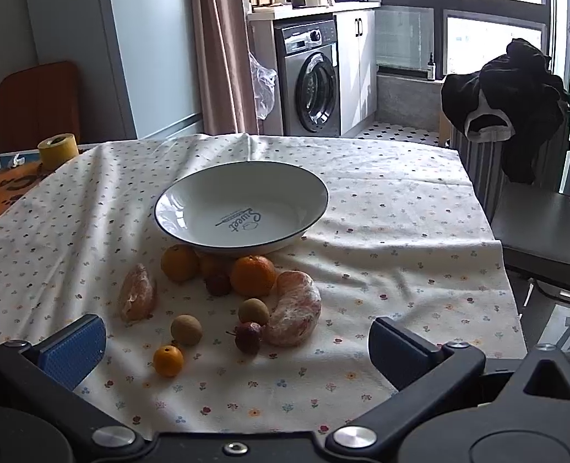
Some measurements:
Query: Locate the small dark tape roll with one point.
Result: I don't see any small dark tape roll in this image.
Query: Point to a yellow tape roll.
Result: column 57, row 150
